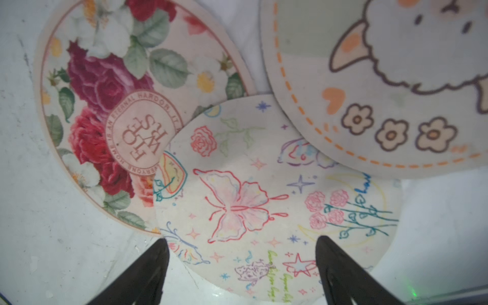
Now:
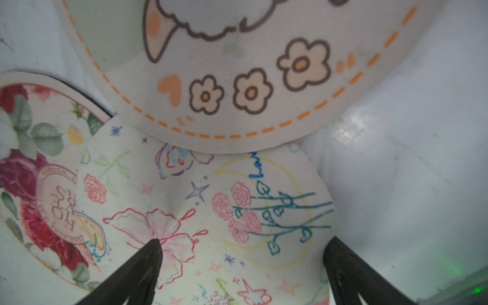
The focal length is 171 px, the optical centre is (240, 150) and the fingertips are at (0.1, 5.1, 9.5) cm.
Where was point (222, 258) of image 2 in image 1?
[287, 237]
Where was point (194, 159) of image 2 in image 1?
[315, 160]
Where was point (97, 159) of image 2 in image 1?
[226, 119]
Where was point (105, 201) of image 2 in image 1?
[208, 156]
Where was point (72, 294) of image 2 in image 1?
[87, 214]
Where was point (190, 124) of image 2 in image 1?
[333, 133]
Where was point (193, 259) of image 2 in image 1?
[258, 231]
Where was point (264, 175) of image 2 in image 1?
[367, 192]
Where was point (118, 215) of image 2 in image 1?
[213, 172]
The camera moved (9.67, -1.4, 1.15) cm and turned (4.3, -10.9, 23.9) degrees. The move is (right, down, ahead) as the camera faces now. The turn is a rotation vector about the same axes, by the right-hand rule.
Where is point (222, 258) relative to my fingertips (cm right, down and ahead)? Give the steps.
Same point in image 1: (287, 237)
Lens distortion: small
Without the rotation = (287, 237) rotated by (-4.3, 10.9, -23.9) degrees = (366, 225)
Shift in x = 366 - 222 = 144 px
Pixels from centre = 366 - 240 = 126 px
Depth = (focal length * move right - pixels from centre * move ahead) / shift = (171 * 9.67 - 126 * 1.15) / 144 = (1653.57 - 144.9) / 144 = 1508.67 / 144 = 10.5 cm
Right of the camera: about -1.1 cm
Down from the camera: about 6.3 cm
From the fingertips = (right, down, depth) - fingertips = (-1.1, 6.3, 10.5) - (0.1, 5.1, 9.5) = (-1.2, 1.2, 1.0) cm
If I closed now, would that point be between the fingertips? maybe
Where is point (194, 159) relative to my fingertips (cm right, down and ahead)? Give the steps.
Same point in image 1: (315, 160)
Lens distortion: small
Without the rotation = (315, 160) rotated by (-4.3, 10.9, -23.9) degrees = (357, 132)
Shift in x = 357 - 194 = 163 px
Pixels from centre = 357 - 240 = 117 px
Depth = (focal length * move right - pixels from centre * move ahead) / shift = (171 * 9.67 - 117 * 1.15) / 163 = (1653.57 - 134.55) / 163 = 1519.02 / 163 = 9.3 cm
Right of the camera = (x - centre x) * depth / focal length = (194 - 240) * 9.3 / 171 = -2.5 cm
Down from the camera = (y - centre y) * depth / focal length = (159 - 150) * 9.3 / 171 = 0.5 cm
From the fingertips = (right, down, depth) - fingertips = (-2.5, 0.5, 9.3) - (0.1, 5.1, 9.5) = (-2.6, -4.6, -0.2) cm
If I closed now, would that point be between the fingertips? no
